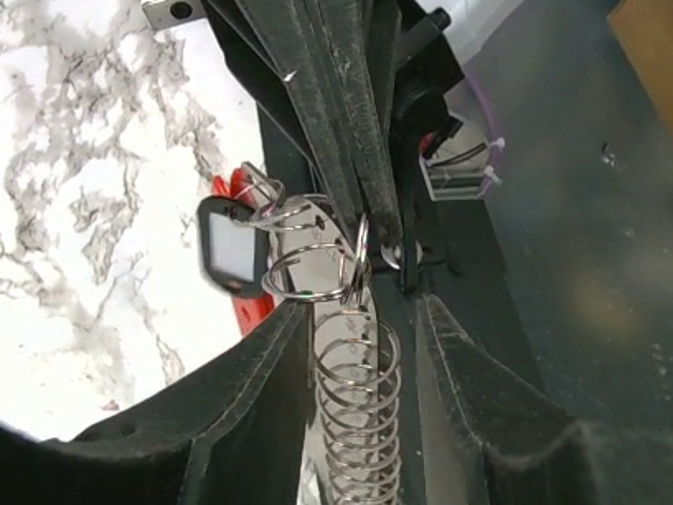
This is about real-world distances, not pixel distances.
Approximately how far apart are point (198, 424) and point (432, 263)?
1.288ft

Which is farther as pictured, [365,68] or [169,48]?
[169,48]

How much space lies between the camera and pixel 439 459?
85 mm

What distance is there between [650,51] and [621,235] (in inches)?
7.82

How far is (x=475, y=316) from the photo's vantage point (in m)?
0.444

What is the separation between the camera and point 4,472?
0.131 ft

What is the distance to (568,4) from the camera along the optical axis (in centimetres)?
66.1

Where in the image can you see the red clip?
(251,307)

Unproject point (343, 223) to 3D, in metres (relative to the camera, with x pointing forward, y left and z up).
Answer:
(0.141, -0.002, 0.006)

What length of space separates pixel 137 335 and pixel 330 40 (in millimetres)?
312

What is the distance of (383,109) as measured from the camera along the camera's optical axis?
5.83 inches

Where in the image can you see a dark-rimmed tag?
(231,248)

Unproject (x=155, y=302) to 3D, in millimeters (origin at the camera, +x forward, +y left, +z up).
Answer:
(416, 112, -31)

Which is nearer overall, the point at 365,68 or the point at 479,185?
the point at 365,68

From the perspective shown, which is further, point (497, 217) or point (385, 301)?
point (497, 217)

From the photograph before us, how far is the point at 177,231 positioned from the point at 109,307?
0.221 feet

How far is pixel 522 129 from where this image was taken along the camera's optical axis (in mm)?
550

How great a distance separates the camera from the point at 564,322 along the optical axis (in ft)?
1.492

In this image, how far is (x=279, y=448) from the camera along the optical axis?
0.352ft
